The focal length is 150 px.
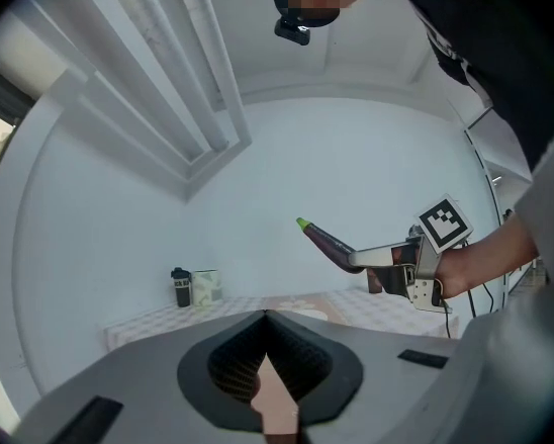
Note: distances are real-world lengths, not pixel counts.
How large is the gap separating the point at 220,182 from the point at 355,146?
1.100 m

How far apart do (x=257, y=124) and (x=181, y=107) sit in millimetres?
631

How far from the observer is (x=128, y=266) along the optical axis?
538 mm

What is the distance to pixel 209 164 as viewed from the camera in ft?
3.765

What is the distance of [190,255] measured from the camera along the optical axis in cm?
96.7

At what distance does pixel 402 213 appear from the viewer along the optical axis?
954 mm

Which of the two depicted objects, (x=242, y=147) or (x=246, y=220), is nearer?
(x=246, y=220)

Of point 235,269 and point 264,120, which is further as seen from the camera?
point 264,120

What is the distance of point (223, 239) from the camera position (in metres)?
0.982

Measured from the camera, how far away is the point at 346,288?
2.824 feet

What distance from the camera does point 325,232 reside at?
302mm

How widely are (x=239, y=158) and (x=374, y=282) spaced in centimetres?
122.7

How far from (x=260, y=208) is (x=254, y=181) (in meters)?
0.217

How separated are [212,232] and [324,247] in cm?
89.0

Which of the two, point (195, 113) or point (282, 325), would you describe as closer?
point (282, 325)

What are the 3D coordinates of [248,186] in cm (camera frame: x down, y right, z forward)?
(-25.5, -20.4, 107.0)

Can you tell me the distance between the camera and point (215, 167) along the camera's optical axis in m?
1.135

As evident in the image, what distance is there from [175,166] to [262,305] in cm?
115.5

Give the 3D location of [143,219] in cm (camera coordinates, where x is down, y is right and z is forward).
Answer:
(-2.2, -74.6, 68.1)

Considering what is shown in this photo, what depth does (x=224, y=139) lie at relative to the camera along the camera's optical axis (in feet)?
3.664

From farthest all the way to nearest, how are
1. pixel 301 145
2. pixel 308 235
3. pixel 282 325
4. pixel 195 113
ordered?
1. pixel 301 145
2. pixel 195 113
3. pixel 308 235
4. pixel 282 325

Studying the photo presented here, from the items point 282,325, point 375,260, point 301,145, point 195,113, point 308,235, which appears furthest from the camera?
point 301,145

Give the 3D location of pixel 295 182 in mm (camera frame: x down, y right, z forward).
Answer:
(-277, 132, 1056)
